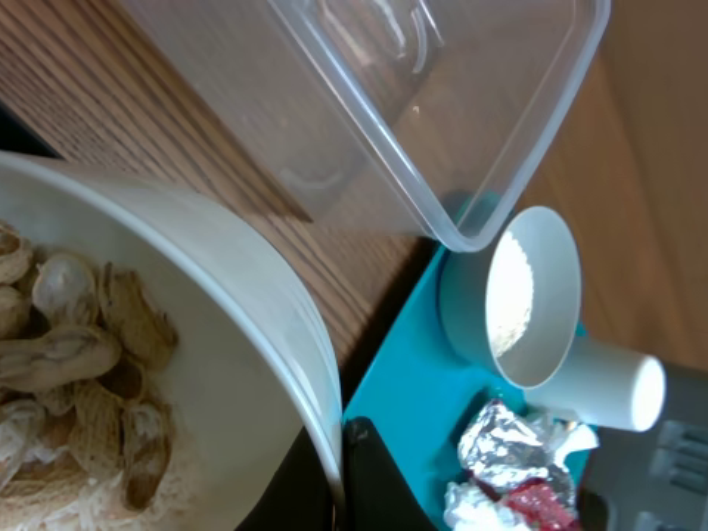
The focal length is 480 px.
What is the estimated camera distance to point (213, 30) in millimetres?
212

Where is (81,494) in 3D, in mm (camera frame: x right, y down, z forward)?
(-72, 60, 123)

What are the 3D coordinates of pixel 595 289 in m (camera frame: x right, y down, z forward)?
(0.246, 0.025, 0.494)

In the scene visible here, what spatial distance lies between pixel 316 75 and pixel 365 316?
16.9cm

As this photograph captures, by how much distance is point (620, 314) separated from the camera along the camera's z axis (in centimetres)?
54.1

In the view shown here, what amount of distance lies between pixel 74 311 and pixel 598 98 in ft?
1.654

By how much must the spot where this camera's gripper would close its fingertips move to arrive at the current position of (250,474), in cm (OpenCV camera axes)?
(-2.5, 2.4, 3.6)

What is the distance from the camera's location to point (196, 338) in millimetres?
129

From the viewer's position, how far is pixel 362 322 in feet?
0.935

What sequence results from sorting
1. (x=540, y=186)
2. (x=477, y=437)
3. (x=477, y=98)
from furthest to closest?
(x=540, y=186)
(x=477, y=437)
(x=477, y=98)

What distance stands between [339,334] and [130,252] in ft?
0.548

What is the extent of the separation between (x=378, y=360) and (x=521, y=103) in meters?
0.160

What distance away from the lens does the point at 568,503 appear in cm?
35.4

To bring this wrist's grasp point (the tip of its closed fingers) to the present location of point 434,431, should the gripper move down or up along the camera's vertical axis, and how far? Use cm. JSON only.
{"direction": "down", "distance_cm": 8.0}

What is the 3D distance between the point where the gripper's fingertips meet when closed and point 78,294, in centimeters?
7.8

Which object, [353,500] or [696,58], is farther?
[696,58]

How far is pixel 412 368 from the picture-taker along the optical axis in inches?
12.28

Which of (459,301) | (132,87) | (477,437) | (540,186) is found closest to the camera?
(132,87)

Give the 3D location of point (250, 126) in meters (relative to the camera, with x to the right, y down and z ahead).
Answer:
(-0.049, -0.065, 0.224)

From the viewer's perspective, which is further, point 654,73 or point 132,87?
point 654,73

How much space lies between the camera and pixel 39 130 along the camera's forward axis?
172 millimetres

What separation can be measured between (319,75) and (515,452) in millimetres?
307

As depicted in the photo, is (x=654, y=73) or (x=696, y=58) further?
(x=654, y=73)

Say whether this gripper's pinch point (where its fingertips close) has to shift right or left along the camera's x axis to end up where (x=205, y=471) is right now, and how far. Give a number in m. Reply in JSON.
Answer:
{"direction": "left", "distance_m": 0.038}

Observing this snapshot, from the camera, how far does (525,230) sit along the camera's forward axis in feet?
1.134

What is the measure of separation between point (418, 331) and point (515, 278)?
10.0cm

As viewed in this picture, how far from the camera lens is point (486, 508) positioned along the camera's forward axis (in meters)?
0.340
